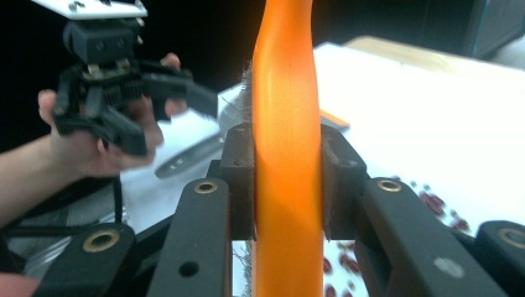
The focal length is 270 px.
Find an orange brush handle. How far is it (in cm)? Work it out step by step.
Pixel: (286, 125)
Opposite edges: (255, 148), (320, 148)
Apparent size = 320 - 255 = 65 px
True size ≈ 2.1 cm
Distance = focal length * true size / apparent size = 270 * 2.1 / 65 = 8.7 cm
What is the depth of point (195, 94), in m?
0.251
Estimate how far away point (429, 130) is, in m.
0.320
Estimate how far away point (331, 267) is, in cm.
23.2
